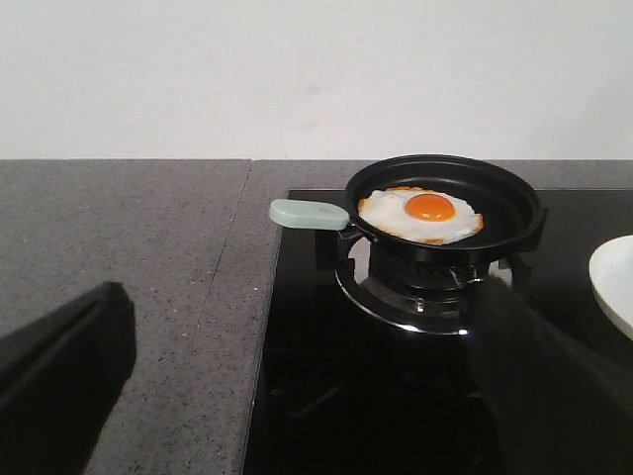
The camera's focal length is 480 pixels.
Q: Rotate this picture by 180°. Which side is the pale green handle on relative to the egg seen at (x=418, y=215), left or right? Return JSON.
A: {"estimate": "right"}
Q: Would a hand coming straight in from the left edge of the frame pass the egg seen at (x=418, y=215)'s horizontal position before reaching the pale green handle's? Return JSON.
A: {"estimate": "no"}
